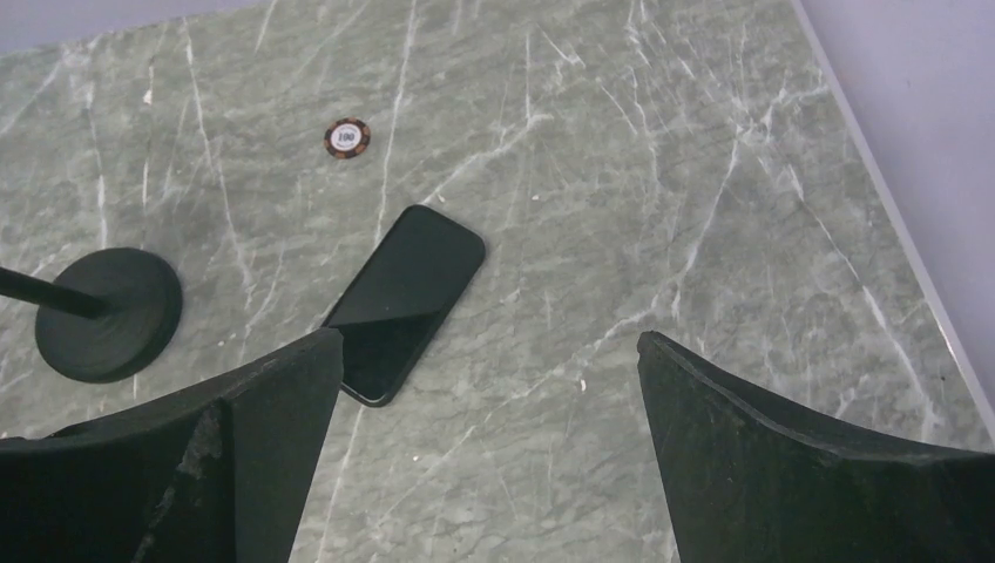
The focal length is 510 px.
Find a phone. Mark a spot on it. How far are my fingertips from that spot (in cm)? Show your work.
Where the fingertips would meet: at (487, 343), depth ≈ 14.9 cm
Phone: at (403, 293), depth ≈ 38.5 cm
Ahead = object depth - fingertip depth = 38.5 - 14.9 = 23.6 cm
Right of the fingertips ≈ -7.3 cm
Down from the fingertips ≈ -0.8 cm
Distance = sqrt(ahead^2 + right^2 + down^2) = sqrt(23.6^2 + (-7.3)^2 + (-0.8)^2) = 24.7 cm
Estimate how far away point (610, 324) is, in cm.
37.9
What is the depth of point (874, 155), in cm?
40.8
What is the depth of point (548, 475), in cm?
34.9
